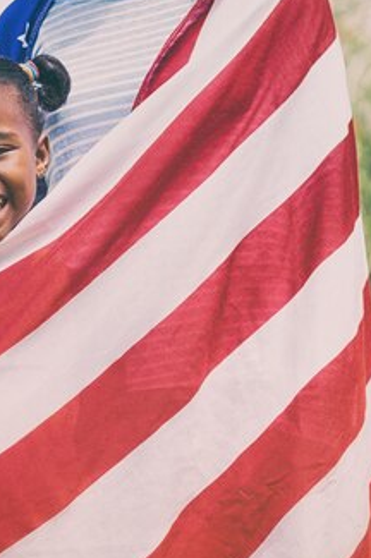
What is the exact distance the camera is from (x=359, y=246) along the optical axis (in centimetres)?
218

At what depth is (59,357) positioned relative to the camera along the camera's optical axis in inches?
81.4

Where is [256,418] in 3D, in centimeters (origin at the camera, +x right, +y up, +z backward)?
(14, -27, -213)

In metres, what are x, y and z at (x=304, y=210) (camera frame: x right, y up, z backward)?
(0.24, 0.14, -2.15)

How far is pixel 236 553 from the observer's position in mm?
2138

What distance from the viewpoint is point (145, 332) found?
6.83ft

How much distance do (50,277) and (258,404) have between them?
48 centimetres

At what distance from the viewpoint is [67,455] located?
2065 mm

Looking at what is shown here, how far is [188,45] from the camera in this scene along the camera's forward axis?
6.93 ft

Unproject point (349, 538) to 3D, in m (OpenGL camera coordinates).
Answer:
(0.32, -0.51, -2.16)

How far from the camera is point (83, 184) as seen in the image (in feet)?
6.80

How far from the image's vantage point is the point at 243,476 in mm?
2133

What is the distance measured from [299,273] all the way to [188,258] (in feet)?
0.75

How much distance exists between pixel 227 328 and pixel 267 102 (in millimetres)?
461

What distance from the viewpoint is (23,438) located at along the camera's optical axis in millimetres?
2047

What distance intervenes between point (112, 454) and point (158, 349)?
0.22 metres

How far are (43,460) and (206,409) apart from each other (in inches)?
12.9

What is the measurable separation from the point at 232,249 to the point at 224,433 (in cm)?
36
